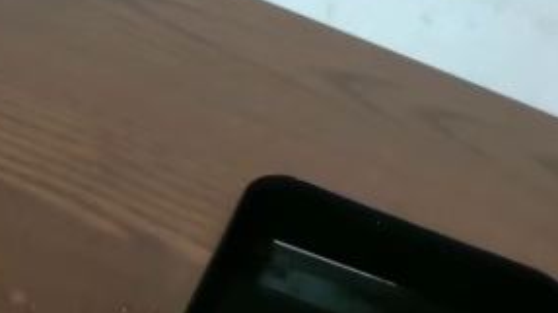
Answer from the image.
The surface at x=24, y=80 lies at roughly 40 centimetres from the camera.
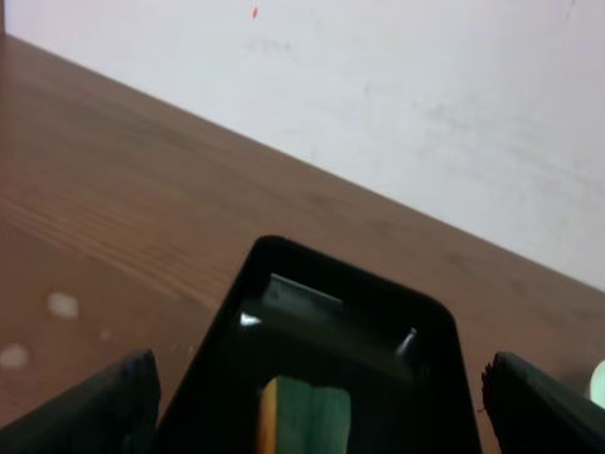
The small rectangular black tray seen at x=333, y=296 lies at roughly 37 centimetres from the camera.
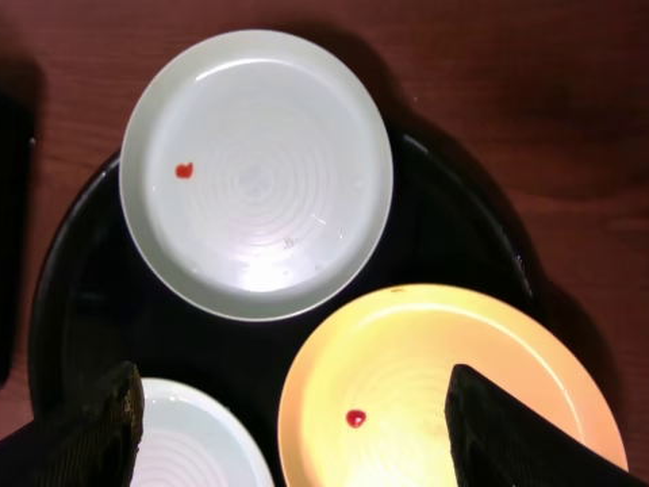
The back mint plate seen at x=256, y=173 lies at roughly 30 centimetres from the camera.
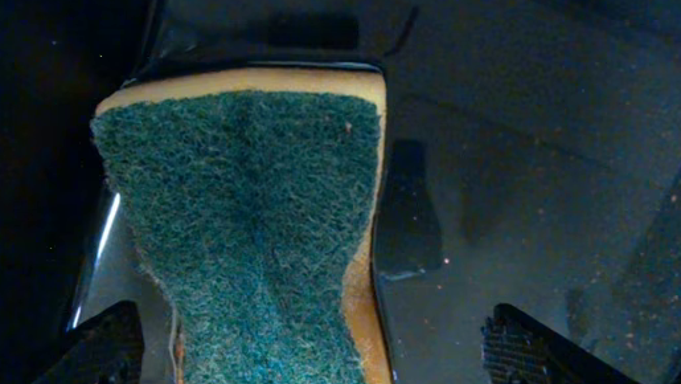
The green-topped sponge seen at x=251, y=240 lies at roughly 8 centimetres from the camera.
